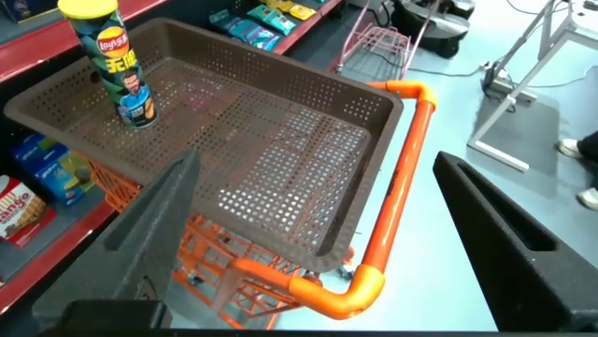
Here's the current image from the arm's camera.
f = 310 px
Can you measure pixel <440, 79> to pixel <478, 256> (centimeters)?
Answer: ~204.2 centimeters
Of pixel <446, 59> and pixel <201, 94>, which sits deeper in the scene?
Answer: pixel <446, 59>
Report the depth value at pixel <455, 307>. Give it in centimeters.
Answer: ~113.5 centimeters
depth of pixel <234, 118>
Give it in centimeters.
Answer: ~57.3 centimeters
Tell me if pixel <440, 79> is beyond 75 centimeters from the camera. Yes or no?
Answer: yes
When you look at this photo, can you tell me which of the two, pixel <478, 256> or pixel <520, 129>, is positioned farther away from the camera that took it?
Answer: pixel <520, 129>
